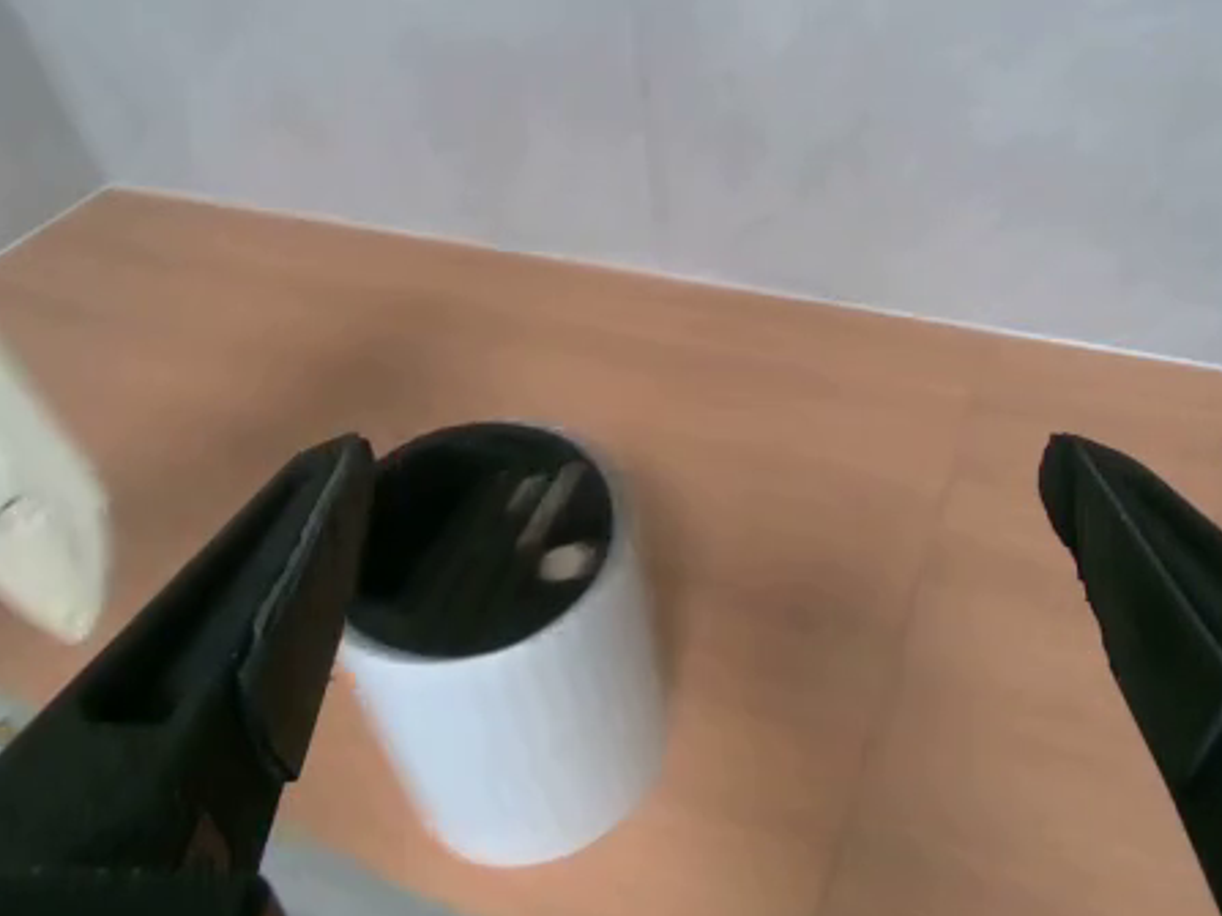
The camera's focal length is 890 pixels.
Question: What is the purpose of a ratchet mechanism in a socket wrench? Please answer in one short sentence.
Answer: It allows the handle to swing back without turning the fastener, so the socket need not be repositioned after each stroke.

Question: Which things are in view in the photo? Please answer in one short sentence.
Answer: A white cylindrical container with a dark interior, a pale object at the left edge, two black gripper fingers, a wood-toned surface and a pale grey wall are in view.

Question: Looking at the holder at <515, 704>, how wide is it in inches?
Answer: 5.6 inches

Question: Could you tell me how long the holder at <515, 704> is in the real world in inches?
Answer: 9.6 inches

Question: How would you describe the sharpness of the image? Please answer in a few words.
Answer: Soft and noticeably blurry.

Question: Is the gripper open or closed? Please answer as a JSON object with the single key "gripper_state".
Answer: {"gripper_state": "open"}

